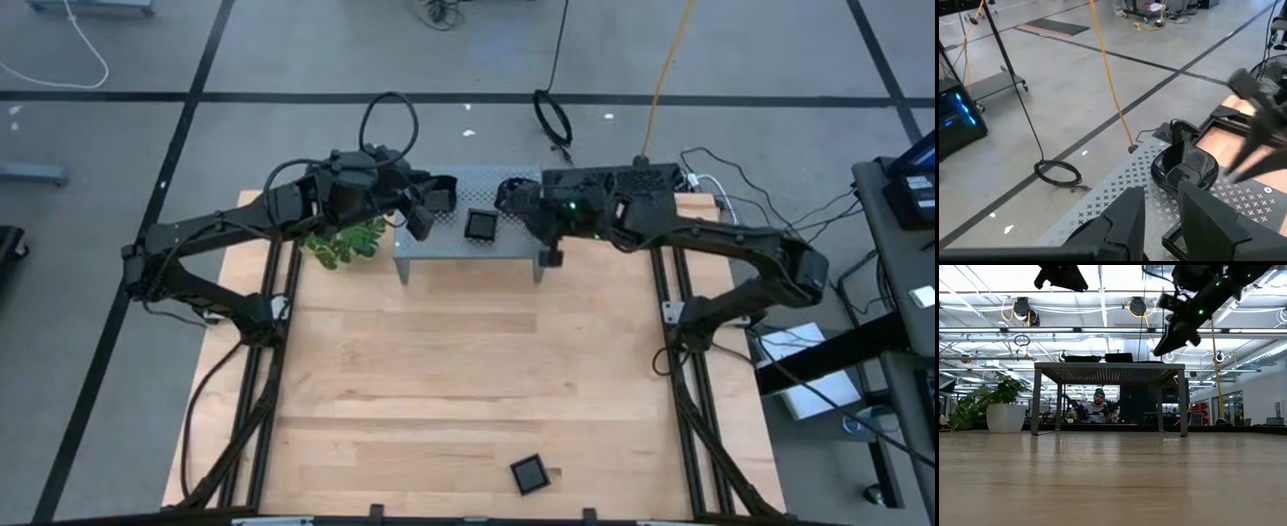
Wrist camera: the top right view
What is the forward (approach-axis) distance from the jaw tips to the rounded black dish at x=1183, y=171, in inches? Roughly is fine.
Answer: The rounded black dish at x=1183, y=171 is 9 inches ahead.
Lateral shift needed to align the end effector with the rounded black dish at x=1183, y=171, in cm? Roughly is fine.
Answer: From here, 6 centimetres to the right.
